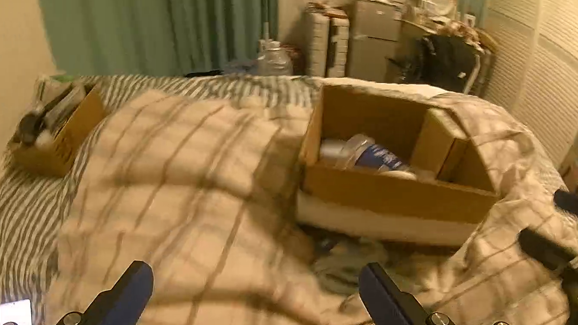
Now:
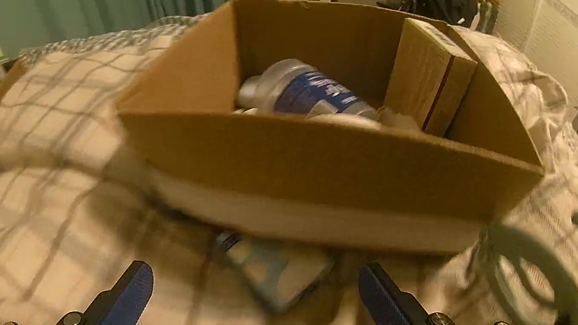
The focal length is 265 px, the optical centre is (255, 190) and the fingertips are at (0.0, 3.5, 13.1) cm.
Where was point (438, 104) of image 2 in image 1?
[446, 164]
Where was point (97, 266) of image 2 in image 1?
[263, 256]
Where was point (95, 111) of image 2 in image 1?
[228, 150]
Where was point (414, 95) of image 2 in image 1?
[432, 159]
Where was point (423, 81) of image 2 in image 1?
[437, 151]
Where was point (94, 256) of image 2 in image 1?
[259, 250]
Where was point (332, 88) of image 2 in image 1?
[388, 156]
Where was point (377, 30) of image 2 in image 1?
[408, 114]
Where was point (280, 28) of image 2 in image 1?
[349, 110]
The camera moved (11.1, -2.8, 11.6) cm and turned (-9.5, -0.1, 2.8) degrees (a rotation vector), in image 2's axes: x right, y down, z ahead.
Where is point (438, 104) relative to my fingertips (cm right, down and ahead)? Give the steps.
Same point in image 1: (446, 164)
Lens distortion: too large to triangulate
Estimated depth: about 15.7 cm
Right of the camera: about 13.9 cm
Down from the camera: about -6.5 cm
From the fingertips = (right, down, depth) - fingertips = (13.9, -6.5, 15.7) - (0.0, 3.5, 13.1) = (13.9, -10.0, 2.6) cm
Would the fingertips close on that exact spot? no
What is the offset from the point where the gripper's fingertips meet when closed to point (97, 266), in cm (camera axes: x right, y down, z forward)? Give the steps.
Same point in image 1: (263, 256)
Lens distortion: too large to triangulate
Estimated depth: about 14.3 cm
Right of the camera: about -10.2 cm
Down from the camera: about 4.9 cm
From the fingertips = (right, down, depth) - fingertips = (-10.2, 4.9, 14.3) - (0.0, 3.5, 13.1) = (-10.2, 1.4, 1.2) cm
Would the fingertips close on that exact spot? no
